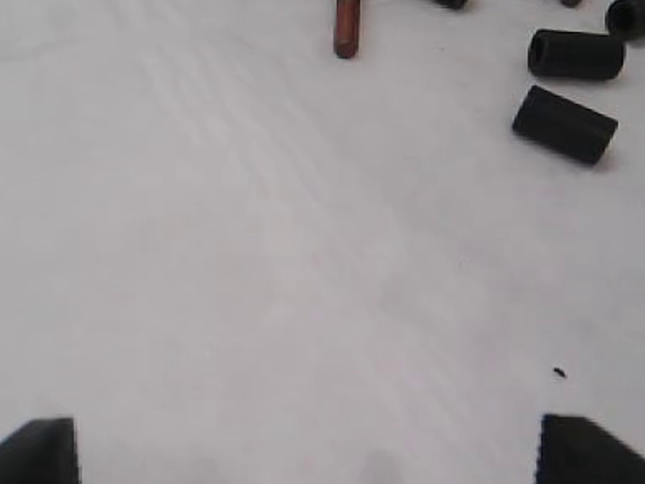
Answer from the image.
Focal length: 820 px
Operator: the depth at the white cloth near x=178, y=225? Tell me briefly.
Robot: That's 0.259 metres.
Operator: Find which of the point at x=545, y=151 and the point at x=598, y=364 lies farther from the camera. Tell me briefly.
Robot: the point at x=545, y=151
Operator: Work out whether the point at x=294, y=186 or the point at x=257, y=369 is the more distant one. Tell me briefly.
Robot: The point at x=294, y=186.
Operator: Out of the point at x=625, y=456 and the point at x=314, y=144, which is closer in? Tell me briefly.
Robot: Pretty sure it's the point at x=625, y=456.
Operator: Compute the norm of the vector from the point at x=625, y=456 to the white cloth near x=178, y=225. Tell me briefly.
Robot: roughly 0.180 metres
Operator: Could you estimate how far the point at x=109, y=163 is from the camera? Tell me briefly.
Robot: Around 0.272 metres.
